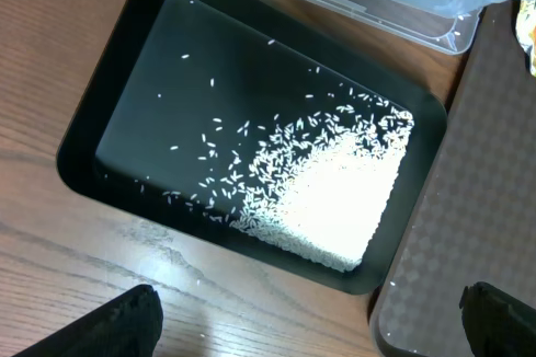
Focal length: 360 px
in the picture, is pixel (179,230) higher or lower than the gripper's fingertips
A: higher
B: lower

A

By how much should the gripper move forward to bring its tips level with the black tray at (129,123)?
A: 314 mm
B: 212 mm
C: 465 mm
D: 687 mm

B

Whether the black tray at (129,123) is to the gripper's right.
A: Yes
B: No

B

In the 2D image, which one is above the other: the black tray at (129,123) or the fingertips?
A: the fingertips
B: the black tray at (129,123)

B

